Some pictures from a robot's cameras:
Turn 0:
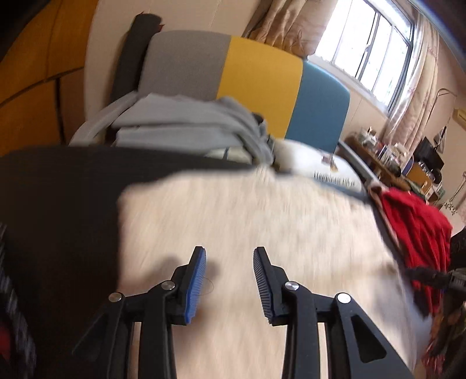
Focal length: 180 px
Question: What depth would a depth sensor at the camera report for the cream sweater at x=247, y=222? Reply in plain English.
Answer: The cream sweater at x=247, y=222 appears at a camera distance of 9.3 inches.

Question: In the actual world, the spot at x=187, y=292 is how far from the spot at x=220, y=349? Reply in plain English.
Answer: The actual distance between the spot at x=187, y=292 and the spot at x=220, y=349 is close to 4.2 inches.

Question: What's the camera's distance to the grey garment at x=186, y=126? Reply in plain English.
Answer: The distance from the camera to the grey garment at x=186, y=126 is 21.3 inches.

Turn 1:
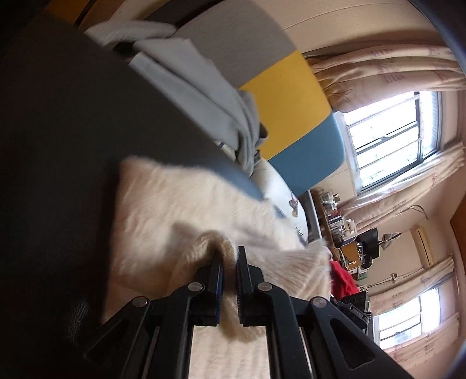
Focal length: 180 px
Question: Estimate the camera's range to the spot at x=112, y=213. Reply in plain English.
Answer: Relative to the camera, the spot at x=112, y=213 sits at a depth of 4.5 inches.

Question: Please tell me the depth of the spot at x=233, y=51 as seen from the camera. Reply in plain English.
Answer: From where the picture was taken, the spot at x=233, y=51 is about 22.1 inches away.

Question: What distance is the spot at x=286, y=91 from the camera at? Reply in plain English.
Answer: The spot at x=286, y=91 has a depth from the camera of 27.7 inches.

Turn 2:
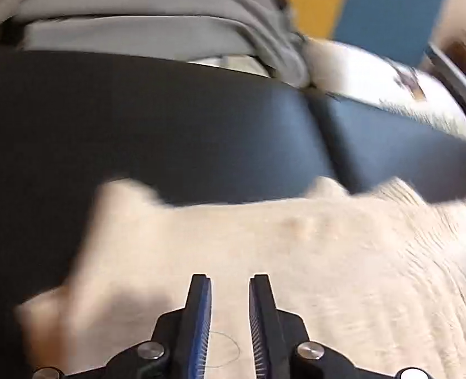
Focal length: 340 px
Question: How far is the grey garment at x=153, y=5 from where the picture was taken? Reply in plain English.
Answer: The grey garment at x=153, y=5 lies at roughly 21.9 inches from the camera.

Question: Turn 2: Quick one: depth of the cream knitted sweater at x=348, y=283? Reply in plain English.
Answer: The image puts the cream knitted sweater at x=348, y=283 at a depth of 8.5 inches.

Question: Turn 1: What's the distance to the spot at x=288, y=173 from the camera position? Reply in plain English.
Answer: The spot at x=288, y=173 appears at a camera distance of 38.9 inches.

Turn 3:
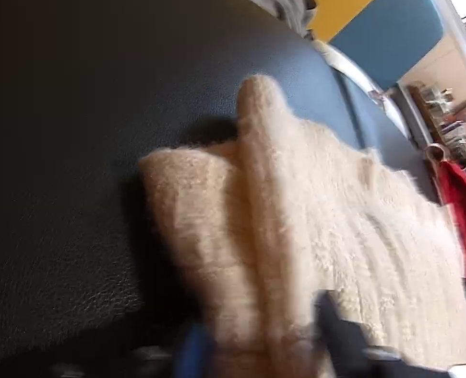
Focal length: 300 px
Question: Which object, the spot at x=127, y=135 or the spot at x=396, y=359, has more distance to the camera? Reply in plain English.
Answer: Between the spot at x=127, y=135 and the spot at x=396, y=359, the object deeper in the scene is the spot at x=127, y=135.

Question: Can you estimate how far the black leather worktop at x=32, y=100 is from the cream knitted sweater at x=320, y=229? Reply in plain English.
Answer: Measured point to point, the cream knitted sweater at x=320, y=229 and the black leather worktop at x=32, y=100 are 6.2 inches apart.

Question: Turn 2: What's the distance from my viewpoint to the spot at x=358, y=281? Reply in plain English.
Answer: Relative to the camera, the spot at x=358, y=281 sits at a depth of 8.6 inches.

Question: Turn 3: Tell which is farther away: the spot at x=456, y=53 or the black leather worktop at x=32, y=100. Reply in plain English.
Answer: Looking at the spot at x=456, y=53 and the black leather worktop at x=32, y=100, the one further back is the spot at x=456, y=53.

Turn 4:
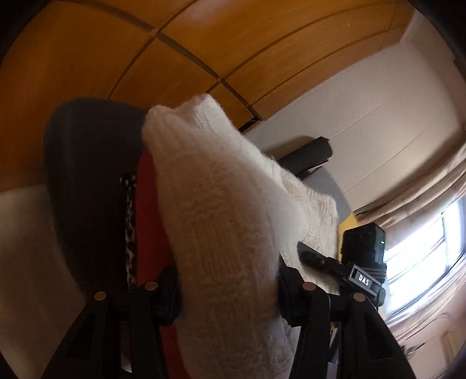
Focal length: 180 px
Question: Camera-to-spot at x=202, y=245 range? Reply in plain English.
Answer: Looking through the camera, the spot at x=202, y=245 is about 3.5 inches away.

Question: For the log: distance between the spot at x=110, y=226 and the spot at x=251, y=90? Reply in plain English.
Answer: The 3D distance between the spot at x=110, y=226 and the spot at x=251, y=90 comes to 34.0 inches.

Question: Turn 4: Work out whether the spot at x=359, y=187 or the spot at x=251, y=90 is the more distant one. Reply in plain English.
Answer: Comparing how far the spot at x=359, y=187 and the spot at x=251, y=90 are from the camera, the farther is the spot at x=359, y=187.

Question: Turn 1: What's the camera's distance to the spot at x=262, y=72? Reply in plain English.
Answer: Seen from the camera, the spot at x=262, y=72 lies at a depth of 25.0 inches.

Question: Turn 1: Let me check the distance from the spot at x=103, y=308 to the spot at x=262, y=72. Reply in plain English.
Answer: The real-world distance between the spot at x=103, y=308 and the spot at x=262, y=72 is approximately 34.8 inches.

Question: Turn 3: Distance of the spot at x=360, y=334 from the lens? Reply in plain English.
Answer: The spot at x=360, y=334 appears at a camera distance of 3.1 inches.

